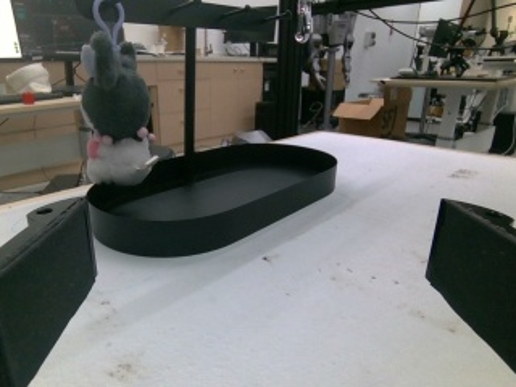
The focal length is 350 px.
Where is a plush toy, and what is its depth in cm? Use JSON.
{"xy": [115, 99], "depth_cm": 28.9}
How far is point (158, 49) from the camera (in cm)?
297.5
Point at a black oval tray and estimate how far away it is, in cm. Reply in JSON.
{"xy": [212, 195], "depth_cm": 38.4}
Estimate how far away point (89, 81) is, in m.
0.290
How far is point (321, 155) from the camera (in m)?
0.445
